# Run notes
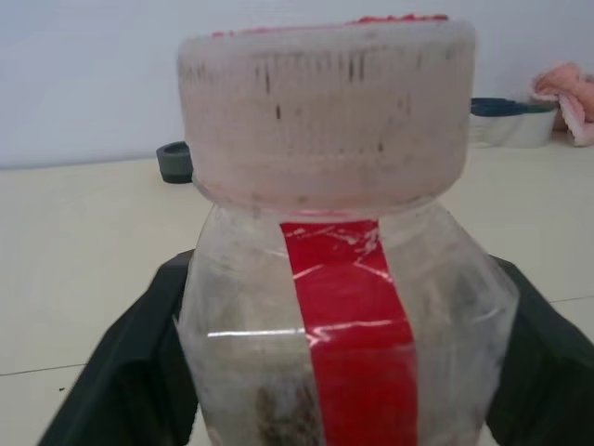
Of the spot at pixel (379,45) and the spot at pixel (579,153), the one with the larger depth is the spot at pixel (579,153).
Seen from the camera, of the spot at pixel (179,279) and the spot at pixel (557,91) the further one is the spot at pixel (557,91).
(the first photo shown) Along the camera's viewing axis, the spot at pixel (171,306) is 6.6 cm out.
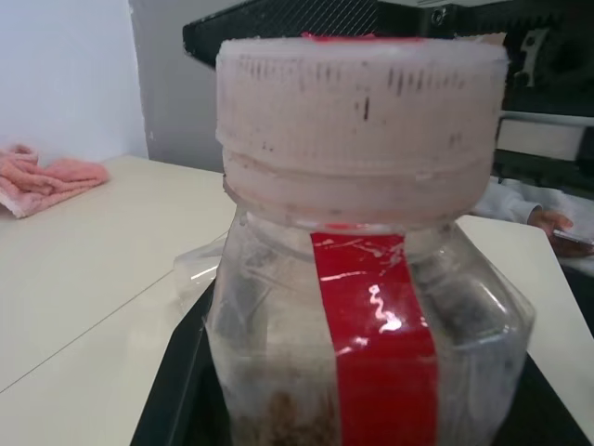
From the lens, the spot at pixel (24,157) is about 51.1 cm away.
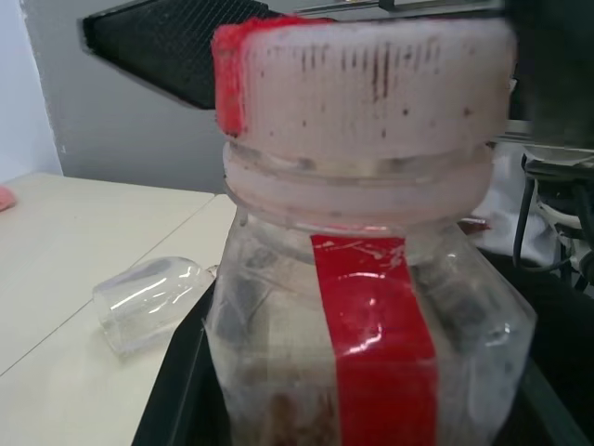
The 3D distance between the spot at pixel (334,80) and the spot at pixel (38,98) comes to 83.8 cm.
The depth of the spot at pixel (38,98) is 69.3 cm.
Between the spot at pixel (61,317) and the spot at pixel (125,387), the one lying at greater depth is the spot at pixel (61,317).
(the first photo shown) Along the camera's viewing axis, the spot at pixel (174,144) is 45.1 cm out.
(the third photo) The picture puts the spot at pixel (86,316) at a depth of 32.7 cm.
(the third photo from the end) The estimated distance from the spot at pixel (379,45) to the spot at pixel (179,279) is 5.3 cm.
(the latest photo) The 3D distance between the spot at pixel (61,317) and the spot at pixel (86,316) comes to 2.3 cm.
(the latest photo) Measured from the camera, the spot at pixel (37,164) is 71.1 cm away.
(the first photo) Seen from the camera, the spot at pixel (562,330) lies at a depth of 6.4 cm.
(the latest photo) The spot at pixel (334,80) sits 6.0 cm from the camera.
